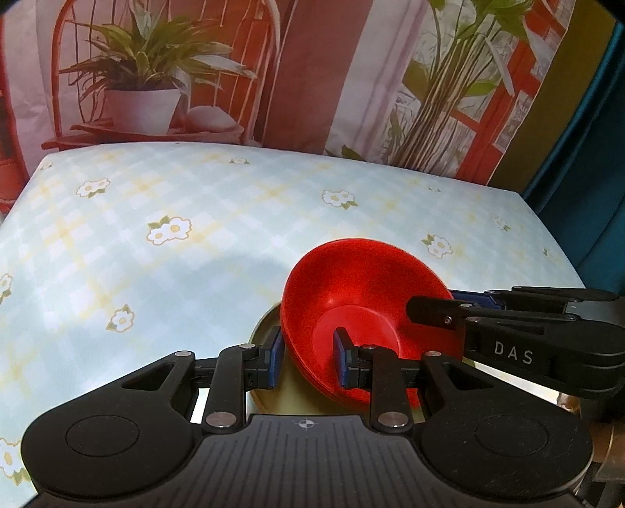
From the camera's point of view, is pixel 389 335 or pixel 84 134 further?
pixel 84 134

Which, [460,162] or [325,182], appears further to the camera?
[460,162]

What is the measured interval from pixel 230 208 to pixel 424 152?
0.37m

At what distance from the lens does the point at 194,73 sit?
32.3 cm

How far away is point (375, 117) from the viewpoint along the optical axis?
42.2 cm

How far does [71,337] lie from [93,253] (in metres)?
0.08

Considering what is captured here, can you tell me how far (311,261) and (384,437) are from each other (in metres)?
0.13

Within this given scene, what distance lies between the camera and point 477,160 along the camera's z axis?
1.594 ft

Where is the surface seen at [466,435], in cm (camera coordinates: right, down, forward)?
(3.3, 3.8, 4.8)

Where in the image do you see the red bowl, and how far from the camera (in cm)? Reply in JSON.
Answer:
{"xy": [363, 305], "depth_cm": 20.2}

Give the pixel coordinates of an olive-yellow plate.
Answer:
(270,324)

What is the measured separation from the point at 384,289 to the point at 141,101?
41.9 centimetres

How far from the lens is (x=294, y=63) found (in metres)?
0.34

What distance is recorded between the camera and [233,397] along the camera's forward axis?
0.224 ft

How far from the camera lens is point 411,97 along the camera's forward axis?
39.1 cm

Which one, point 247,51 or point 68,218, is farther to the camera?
point 247,51

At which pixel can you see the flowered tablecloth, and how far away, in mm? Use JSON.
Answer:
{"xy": [176, 242], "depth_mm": 243}

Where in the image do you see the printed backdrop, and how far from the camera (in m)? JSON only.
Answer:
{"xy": [164, 78], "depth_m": 0.315}

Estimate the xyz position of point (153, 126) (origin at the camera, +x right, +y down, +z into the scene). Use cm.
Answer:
(-24.4, -20.3, 36.8)

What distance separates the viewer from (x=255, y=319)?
8.59 inches

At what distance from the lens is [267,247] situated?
0.865 ft
